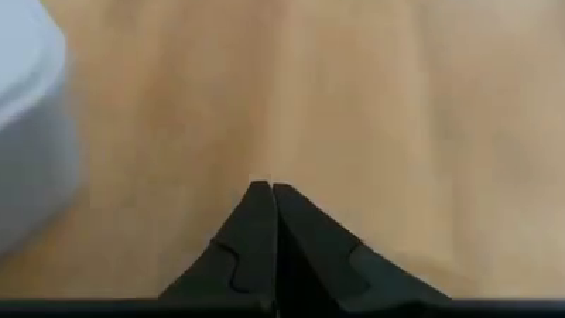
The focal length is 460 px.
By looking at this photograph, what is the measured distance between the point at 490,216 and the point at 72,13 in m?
0.135

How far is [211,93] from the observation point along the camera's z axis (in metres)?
0.130

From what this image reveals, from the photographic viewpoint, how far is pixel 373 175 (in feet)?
0.428

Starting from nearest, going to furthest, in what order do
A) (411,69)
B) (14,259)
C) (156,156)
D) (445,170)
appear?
(14,259) < (156,156) < (445,170) < (411,69)

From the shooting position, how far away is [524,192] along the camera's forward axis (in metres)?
0.143

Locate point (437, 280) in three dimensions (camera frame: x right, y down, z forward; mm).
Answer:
(37, 29, 118)

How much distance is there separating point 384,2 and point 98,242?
0.453 feet

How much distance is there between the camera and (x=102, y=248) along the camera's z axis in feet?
0.321

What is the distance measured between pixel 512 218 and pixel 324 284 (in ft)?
0.299

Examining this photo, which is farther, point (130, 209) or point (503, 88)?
point (503, 88)

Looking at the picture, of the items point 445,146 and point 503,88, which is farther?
point 503,88

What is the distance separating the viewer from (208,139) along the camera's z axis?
0.121m

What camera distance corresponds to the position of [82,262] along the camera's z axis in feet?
0.311

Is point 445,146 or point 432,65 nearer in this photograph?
point 445,146

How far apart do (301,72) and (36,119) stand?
3.49 inches

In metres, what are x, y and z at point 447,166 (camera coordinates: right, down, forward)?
(0.047, 0.002, 0.140)

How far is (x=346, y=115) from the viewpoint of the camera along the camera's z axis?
0.460 feet

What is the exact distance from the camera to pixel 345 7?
0.169 meters

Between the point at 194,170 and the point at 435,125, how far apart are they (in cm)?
7.9

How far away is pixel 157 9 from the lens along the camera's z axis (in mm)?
142

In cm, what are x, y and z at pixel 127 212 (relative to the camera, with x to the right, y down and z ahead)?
(-3.6, 1.2, 10.4)

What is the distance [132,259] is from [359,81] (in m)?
0.090

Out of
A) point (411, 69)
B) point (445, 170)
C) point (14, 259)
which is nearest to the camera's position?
point (14, 259)
